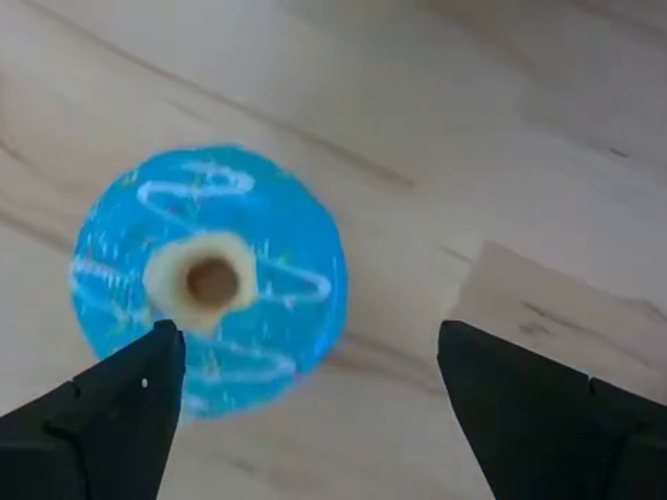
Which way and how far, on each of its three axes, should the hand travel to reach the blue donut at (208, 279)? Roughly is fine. Relative to the gripper's fingertips, the blue donut at (208, 279) is positioned 0.03 meters to the left, 0.00 meters up and 0.03 meters forward.
